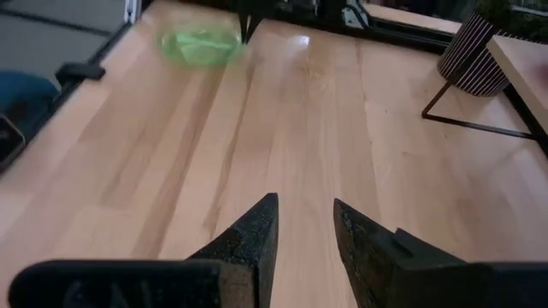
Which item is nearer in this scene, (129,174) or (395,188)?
(129,174)

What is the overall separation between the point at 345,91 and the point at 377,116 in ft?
0.223

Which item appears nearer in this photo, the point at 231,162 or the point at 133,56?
the point at 231,162

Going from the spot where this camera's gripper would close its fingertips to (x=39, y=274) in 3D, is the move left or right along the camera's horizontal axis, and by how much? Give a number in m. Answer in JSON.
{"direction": "left", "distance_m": 0.042}

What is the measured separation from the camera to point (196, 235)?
0.281 meters

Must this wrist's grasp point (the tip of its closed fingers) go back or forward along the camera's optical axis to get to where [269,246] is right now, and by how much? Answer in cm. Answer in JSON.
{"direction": "back", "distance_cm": 3.1}

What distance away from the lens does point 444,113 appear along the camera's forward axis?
0.467 m

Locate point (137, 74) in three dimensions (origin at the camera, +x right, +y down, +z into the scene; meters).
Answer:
(-0.209, -0.122, 0.415)

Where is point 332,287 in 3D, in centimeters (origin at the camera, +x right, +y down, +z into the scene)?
(5.5, 12.9, 27.0)

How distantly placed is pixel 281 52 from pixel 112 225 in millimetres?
387

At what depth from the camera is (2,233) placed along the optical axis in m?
0.255

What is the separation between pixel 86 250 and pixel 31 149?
0.150m

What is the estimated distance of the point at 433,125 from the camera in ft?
1.460

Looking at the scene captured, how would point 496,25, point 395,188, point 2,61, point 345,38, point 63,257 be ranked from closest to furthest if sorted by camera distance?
point 63,257, point 395,188, point 496,25, point 345,38, point 2,61

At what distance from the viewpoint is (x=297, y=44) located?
53.2 cm

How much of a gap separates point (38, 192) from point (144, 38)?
1.008ft

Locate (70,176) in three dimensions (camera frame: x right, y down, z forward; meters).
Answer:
(-0.224, 0.023, 0.300)

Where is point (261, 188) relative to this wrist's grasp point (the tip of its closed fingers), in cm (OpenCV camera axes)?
(-2.8, 2.0, 21.7)

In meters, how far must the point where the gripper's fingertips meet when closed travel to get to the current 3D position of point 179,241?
0.209

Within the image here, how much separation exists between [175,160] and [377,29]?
1.626 ft

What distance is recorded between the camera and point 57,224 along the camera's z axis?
268mm

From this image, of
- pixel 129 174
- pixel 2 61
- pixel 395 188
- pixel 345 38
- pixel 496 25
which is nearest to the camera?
pixel 129 174

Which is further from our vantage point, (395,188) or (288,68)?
(288,68)

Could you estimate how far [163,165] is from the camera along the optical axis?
1.067 feet

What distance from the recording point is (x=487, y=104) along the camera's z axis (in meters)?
0.504

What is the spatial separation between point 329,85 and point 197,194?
11.26 inches

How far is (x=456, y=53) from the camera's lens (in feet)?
1.667
